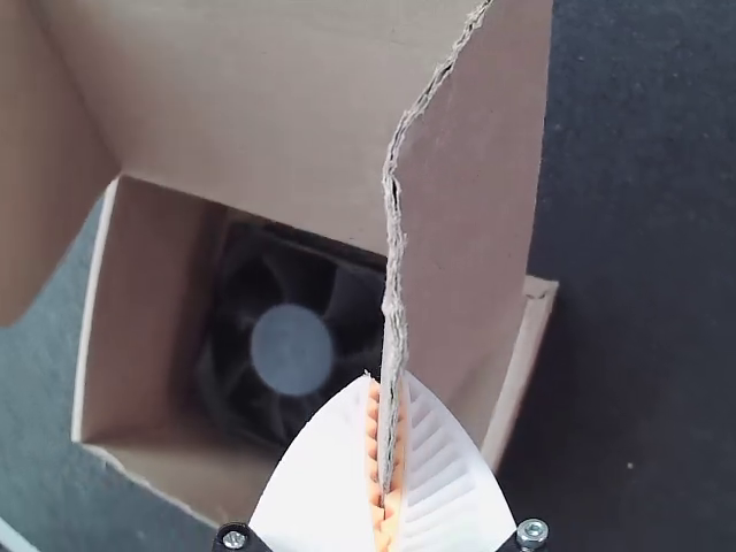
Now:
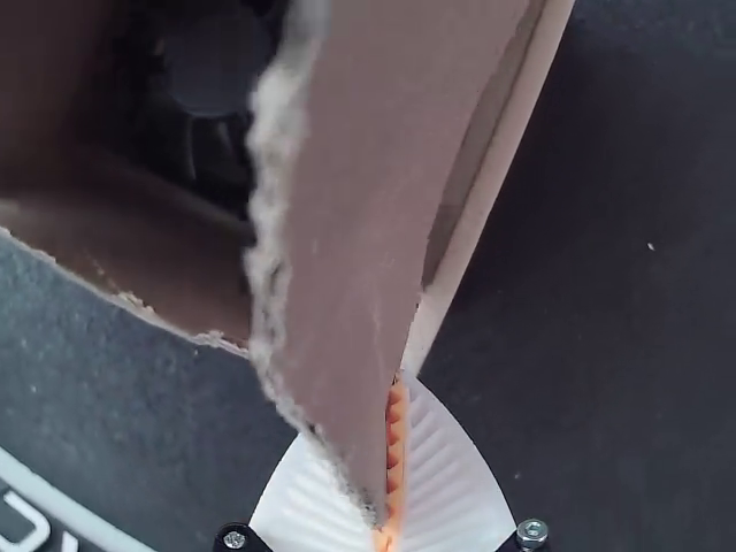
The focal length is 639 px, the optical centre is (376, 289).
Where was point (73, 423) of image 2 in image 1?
out of view
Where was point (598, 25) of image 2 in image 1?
[589, 297]
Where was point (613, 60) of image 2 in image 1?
[601, 325]
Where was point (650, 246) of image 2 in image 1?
[629, 465]
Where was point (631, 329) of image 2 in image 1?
[618, 526]
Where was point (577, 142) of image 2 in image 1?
[573, 396]
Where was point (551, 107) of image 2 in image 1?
[552, 371]
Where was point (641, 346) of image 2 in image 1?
[626, 537]
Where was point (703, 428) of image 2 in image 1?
out of view
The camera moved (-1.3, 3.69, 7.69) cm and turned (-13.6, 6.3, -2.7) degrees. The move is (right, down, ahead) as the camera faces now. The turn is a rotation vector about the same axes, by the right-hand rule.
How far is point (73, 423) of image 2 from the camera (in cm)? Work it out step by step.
In image 1: out of view, so can't triangulate
Estimated depth ≈ 28.4 cm
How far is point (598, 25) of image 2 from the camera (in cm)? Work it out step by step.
In image 1: (589, 297)
Lens distortion: too large to triangulate
Estimated depth ≈ 19.4 cm
